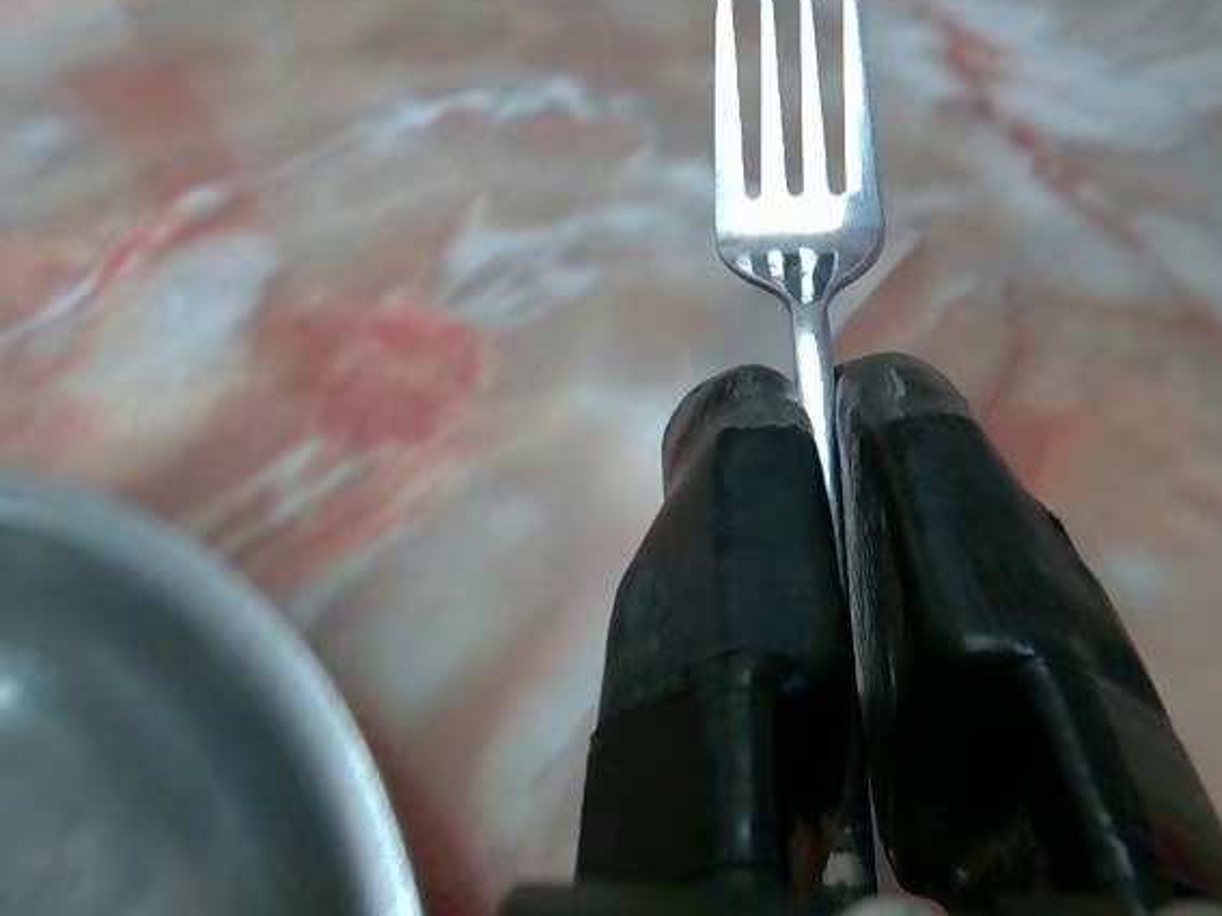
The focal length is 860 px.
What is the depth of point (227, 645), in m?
0.109
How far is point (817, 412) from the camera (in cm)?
10.8
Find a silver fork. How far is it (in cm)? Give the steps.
Position in the image: (802, 246)
Edges: (718, 245), (880, 245)
Size in the image = 880 - 718 = 162 px
Actual size ≈ 2.3 cm
Depth = focal length × actual size / size in the image = 860 × 2.3 / 162 = 12.2 cm
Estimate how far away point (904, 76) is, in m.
0.260
